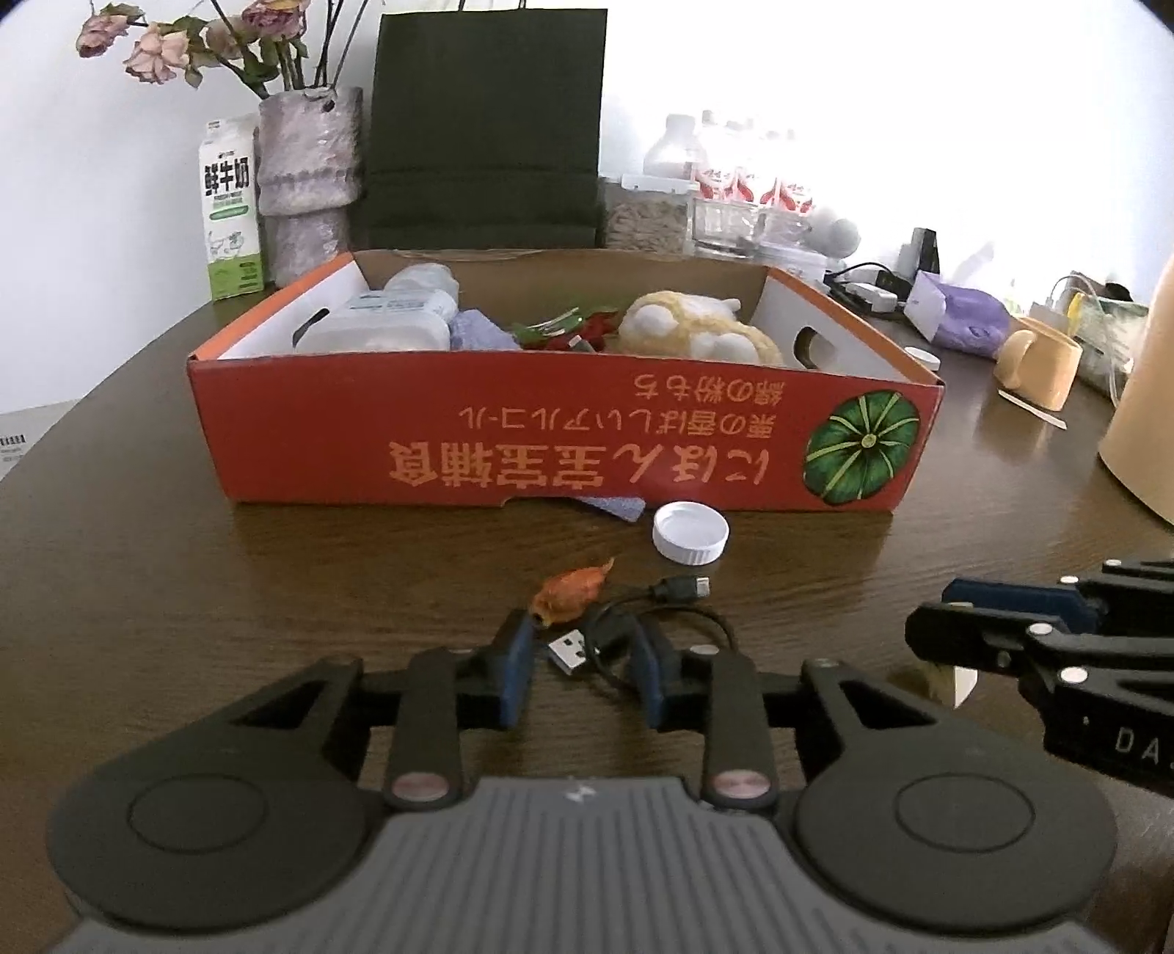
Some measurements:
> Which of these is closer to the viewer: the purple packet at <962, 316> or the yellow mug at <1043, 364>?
the yellow mug
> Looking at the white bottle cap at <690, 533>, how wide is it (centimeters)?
3.0 centimeters
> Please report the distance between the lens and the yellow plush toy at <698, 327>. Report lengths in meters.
0.300 meters
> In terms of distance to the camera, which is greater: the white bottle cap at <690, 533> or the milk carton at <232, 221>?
the milk carton
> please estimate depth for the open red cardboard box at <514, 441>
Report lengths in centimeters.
20.9 centimeters
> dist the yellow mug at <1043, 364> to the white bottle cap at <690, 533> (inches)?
19.8 inches
